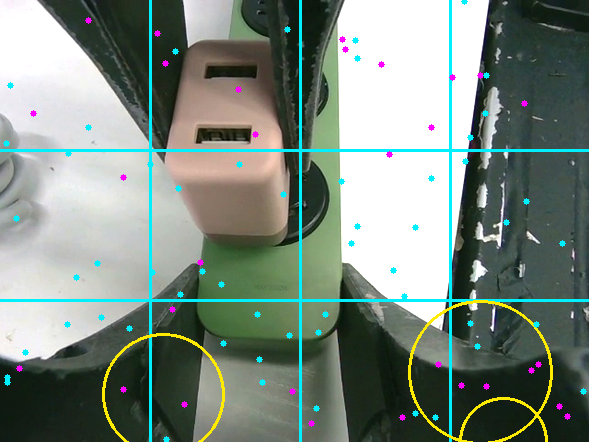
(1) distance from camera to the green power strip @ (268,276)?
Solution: 0.122m
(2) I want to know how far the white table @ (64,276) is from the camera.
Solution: 0.149m
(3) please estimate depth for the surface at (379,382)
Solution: 0.083m
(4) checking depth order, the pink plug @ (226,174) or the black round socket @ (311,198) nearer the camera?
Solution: the pink plug
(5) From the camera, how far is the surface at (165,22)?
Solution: 0.086m
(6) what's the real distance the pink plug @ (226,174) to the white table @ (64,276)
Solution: 0.104m
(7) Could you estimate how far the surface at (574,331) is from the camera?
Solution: 0.150m
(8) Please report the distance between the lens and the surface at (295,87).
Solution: 0.077m
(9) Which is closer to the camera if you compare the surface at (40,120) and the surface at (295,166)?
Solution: the surface at (295,166)
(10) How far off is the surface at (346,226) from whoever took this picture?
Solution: 0.164m
